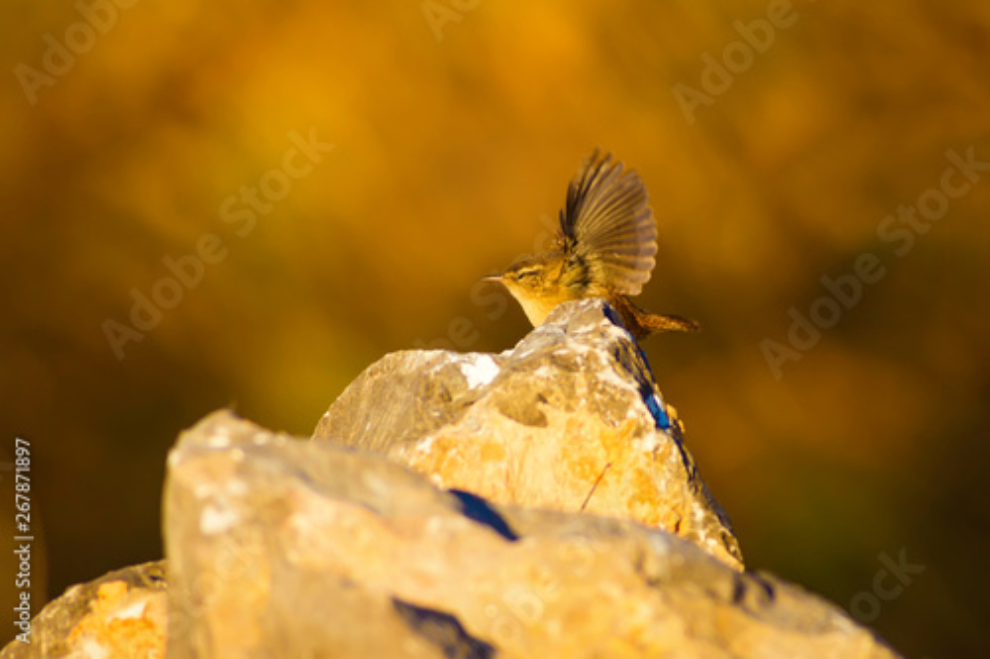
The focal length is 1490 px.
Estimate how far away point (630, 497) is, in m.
0.534
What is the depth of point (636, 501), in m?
0.535
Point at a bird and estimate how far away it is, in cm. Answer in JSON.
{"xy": [596, 252], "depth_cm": 69.6}
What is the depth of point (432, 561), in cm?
43.4
